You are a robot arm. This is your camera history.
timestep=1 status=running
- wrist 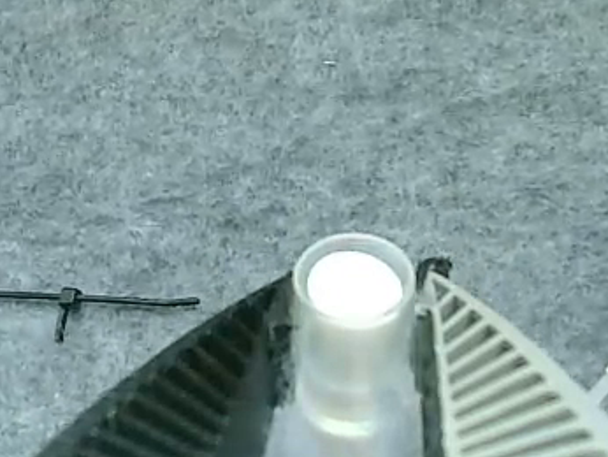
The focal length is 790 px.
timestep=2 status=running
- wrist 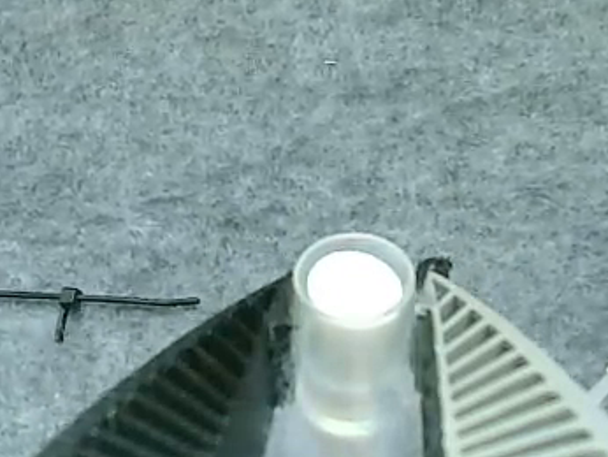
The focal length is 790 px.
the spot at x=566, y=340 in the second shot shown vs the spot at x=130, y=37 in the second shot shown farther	The spot at x=130, y=37 in the second shot shown.
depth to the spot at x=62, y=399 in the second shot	208 mm.
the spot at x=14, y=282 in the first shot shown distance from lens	214 mm.
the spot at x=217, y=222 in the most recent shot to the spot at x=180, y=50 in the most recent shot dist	49 mm.
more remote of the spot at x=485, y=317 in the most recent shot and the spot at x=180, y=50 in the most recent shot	The spot at x=180, y=50 in the most recent shot.
